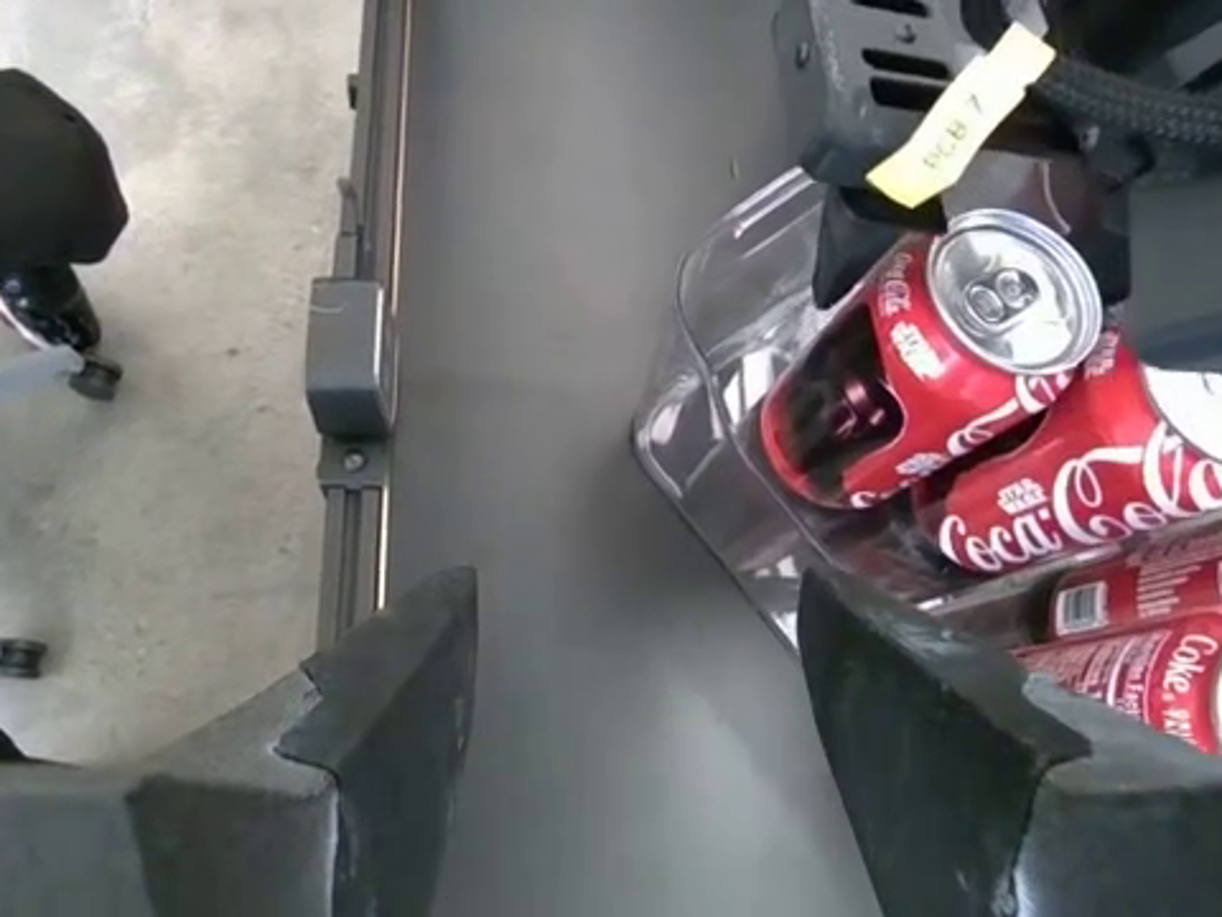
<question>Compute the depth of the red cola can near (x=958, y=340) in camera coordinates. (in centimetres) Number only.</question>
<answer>24.0</answer>
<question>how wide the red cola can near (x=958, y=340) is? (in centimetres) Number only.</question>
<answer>6.4</answer>
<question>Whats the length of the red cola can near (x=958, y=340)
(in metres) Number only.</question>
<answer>0.118</answer>
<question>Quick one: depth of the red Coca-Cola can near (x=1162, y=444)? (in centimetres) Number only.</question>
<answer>23.4</answer>
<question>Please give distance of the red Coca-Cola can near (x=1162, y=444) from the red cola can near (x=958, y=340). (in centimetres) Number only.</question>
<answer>6.4</answer>
